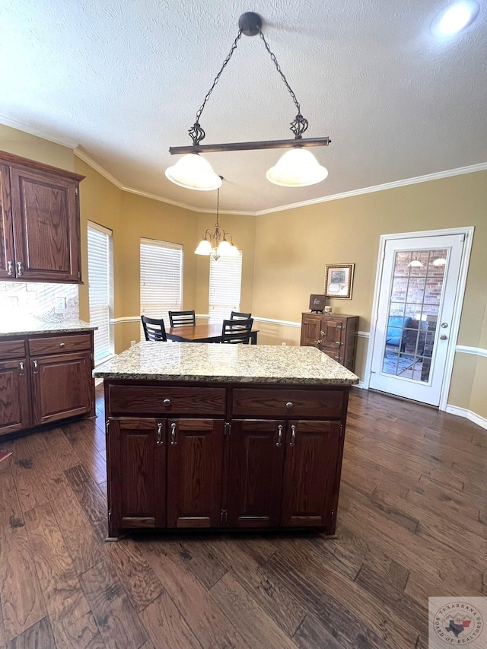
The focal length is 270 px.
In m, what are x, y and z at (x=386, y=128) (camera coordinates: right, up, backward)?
(1.28, 1.74, -2.41)

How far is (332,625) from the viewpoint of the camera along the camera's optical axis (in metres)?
1.17

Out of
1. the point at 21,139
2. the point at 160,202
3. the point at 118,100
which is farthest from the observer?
the point at 160,202

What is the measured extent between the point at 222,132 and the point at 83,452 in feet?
10.5

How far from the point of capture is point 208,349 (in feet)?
6.36

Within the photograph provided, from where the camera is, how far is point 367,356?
399cm

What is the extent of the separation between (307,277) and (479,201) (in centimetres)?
231

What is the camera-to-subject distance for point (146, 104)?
223 cm

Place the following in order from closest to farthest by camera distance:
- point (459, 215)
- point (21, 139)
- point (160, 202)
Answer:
1. point (21, 139)
2. point (459, 215)
3. point (160, 202)

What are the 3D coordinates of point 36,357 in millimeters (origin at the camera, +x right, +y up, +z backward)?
(-1870, -296, -2445)

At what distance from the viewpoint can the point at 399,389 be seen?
3.73m

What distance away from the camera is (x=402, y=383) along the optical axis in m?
3.70

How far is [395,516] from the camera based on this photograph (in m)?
1.75

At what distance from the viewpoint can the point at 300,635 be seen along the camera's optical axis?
1126 mm

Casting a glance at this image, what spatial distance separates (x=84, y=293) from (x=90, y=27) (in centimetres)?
239

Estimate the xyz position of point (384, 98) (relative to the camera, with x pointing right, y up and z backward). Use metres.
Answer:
(1.07, 1.71, -2.04)

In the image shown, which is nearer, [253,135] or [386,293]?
[253,135]

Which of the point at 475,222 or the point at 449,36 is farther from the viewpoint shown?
the point at 475,222

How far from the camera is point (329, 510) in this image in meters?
1.54

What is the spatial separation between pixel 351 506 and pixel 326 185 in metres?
3.74

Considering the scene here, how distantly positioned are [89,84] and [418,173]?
3.51 m

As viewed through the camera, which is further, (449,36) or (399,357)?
(399,357)

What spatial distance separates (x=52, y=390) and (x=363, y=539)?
2782mm
